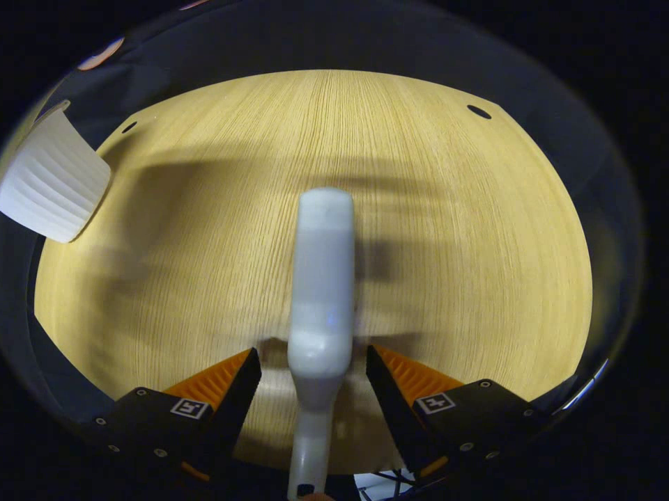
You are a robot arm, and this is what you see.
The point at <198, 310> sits 0.148 m from the camera.
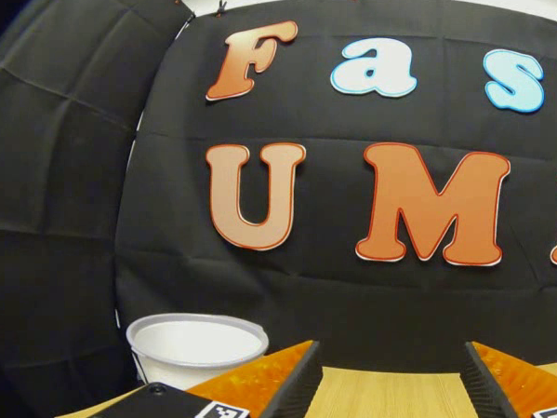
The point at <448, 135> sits 0.576 m from the camera.
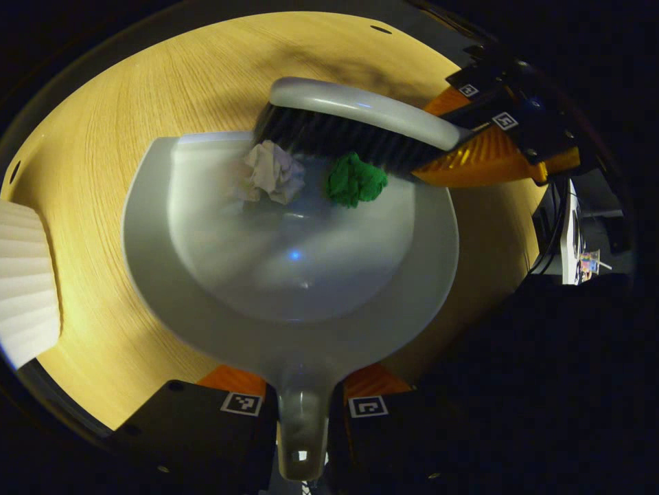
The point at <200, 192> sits 0.142 m from the camera.
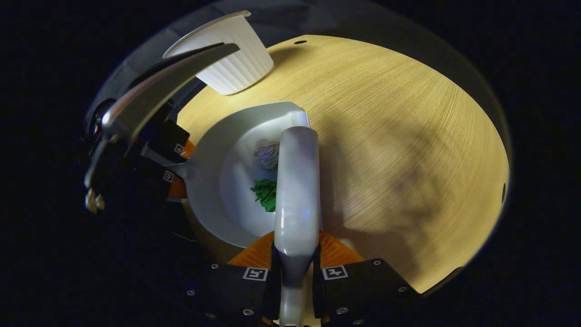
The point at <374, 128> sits 0.176 m from the camera.
